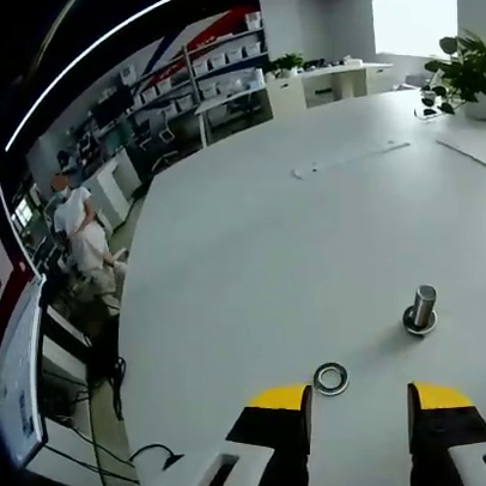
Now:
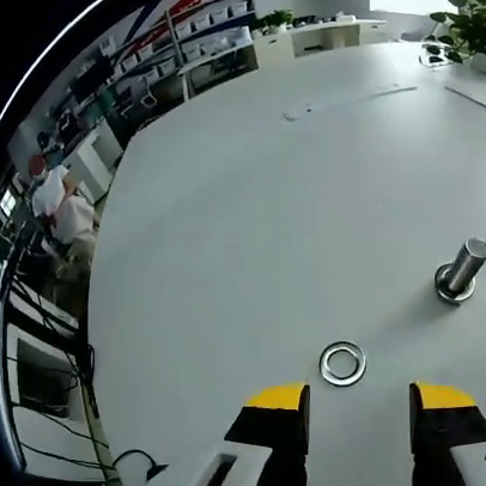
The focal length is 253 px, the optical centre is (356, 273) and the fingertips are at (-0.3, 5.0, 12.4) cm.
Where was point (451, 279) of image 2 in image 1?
[415, 317]
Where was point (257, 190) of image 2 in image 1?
[270, 243]
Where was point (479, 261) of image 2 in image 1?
[430, 303]
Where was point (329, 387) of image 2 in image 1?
[322, 396]
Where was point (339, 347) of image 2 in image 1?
[329, 367]
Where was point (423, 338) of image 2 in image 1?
[393, 362]
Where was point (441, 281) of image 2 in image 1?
[408, 319]
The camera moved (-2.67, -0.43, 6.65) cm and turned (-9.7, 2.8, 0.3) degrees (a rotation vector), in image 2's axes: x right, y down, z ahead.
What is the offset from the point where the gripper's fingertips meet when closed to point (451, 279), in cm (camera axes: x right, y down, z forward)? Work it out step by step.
In image 1: (415, 317)
Lens distortion: small
Without the rotation = (415, 317) rotated by (9.7, -2.8, -0.3) degrees = (401, 273)
Disparity in x = 401 - 451 = -50 px
Pixels from centre = 401 - 356 = 45 px
Depth = (focal length * move right - pixels from centre * move ahead) / disparity = (253 * (-2.67) - 45 * 6.65) / (-50) = (-675.51 - 299.25) / (-50) = -974.76 / (-50) = 19.5 cm
Right of the camera ≈ 7.8 cm
Down from the camera ≈ 0.4 cm
Offset = (right, down, depth) - fingertips = (7.8, 0.4, 19.5) - (-0.3, 5.0, 12.4) = (8.1, -4.6, 7.1) cm
Between the fingers? no
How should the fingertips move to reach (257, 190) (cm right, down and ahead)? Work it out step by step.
In image 1: (270, 243)
Lens distortion: too large to triangulate
Estimated depth ≈ 29.0 cm
Right of the camera ≈ -12.4 cm
Down from the camera ≈ -10.5 cm
Offset = (right, down, depth) - fingertips = (-12.4, -10.5, 29.0) - (-0.3, 5.0, 12.4) = (-12.1, -15.5, 16.6) cm
Between the fingers? no
